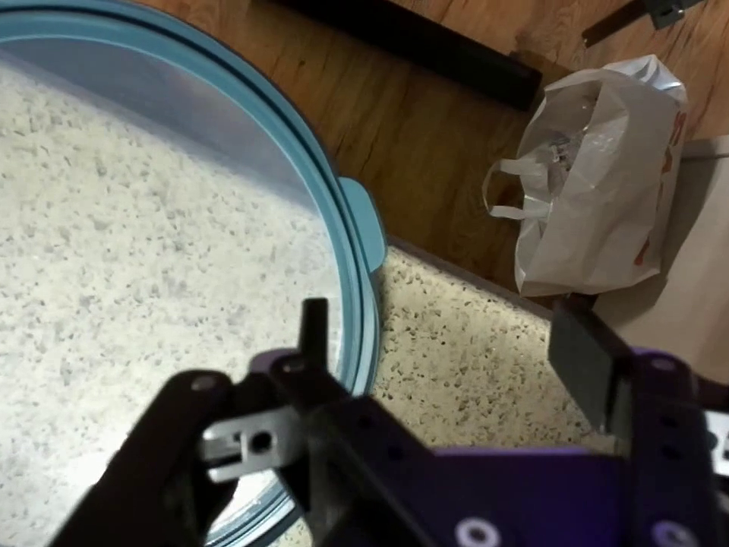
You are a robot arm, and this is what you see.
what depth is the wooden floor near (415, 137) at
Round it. 44 inches
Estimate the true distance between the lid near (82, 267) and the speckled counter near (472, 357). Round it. 8 inches
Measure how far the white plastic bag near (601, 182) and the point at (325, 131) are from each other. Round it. 20 inches
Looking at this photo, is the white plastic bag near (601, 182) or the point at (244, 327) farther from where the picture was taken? the white plastic bag near (601, 182)
